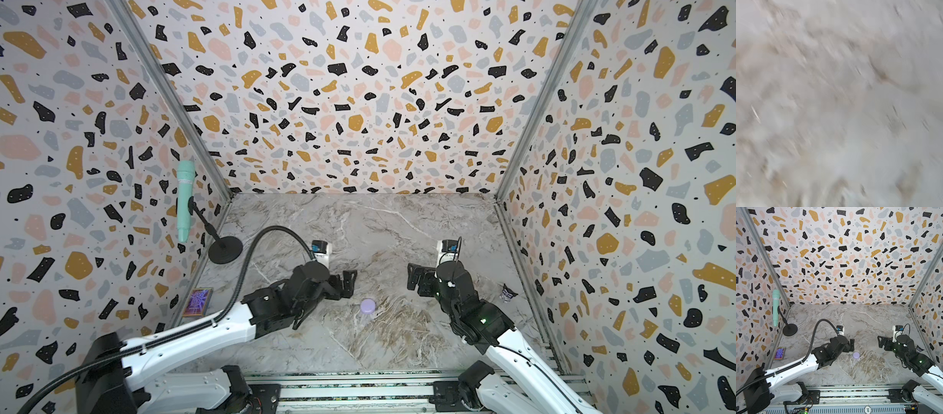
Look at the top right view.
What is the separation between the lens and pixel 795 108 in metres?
0.35

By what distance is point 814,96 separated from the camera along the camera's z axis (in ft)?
1.24

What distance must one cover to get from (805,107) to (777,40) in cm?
9.6

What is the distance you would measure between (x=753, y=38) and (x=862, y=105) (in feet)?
0.55

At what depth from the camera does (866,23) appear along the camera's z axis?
0.50m

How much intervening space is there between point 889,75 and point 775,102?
0.651 ft

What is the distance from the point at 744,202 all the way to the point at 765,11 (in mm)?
243

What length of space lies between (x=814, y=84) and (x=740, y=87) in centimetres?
10.5

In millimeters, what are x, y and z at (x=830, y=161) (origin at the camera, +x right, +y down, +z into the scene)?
(-14, 63, 353)

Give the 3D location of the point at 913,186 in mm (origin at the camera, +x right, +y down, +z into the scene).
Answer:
(81, 93, 410)

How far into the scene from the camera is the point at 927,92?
50.6cm

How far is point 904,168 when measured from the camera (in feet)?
1.36

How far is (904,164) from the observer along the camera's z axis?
41.7 centimetres

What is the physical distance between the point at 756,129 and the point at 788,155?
0.04 metres

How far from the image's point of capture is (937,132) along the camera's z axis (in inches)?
18.80

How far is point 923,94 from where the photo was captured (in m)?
0.50

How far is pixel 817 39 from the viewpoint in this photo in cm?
42.5

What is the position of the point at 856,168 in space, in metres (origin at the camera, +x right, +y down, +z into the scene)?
(0.015, 0.071, 0.371)

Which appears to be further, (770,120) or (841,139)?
(841,139)
